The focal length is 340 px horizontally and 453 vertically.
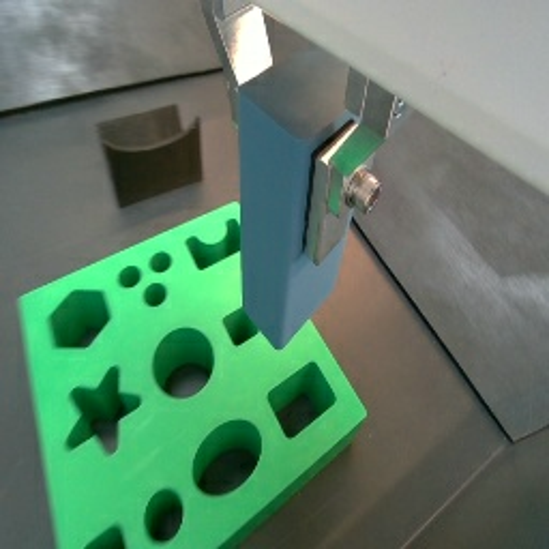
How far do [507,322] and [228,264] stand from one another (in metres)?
0.294

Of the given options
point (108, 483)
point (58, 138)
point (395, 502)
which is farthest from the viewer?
point (58, 138)

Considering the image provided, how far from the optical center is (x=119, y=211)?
444 millimetres

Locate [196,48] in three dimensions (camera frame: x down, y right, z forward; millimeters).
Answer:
(-325, -136, 631)

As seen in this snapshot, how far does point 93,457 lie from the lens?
0.245 meters

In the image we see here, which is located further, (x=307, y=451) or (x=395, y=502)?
(x=395, y=502)

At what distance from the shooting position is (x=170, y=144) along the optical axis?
17.02 inches

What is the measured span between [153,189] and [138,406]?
251mm

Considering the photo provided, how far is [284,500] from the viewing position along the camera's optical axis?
27.8 cm

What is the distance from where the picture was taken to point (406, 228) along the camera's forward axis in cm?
42.4

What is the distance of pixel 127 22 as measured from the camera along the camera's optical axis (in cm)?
57.8

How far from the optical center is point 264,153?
0.128 m

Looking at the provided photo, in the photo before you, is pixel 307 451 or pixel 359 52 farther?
pixel 307 451

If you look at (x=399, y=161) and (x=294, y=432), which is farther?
(x=399, y=161)

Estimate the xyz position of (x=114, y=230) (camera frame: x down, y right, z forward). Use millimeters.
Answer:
(-44, -195, 426)

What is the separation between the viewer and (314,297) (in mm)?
178

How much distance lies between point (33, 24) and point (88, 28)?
0.255ft

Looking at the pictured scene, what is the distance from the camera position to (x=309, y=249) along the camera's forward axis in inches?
5.69

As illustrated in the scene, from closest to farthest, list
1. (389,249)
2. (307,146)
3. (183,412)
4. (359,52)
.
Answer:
1. (359,52)
2. (307,146)
3. (183,412)
4. (389,249)

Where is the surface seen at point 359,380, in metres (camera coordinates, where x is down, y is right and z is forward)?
(0.081, 0.095, 0.351)

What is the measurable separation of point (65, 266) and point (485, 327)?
0.475 m

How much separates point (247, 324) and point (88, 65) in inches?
18.44

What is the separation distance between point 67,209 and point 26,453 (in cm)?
24.1
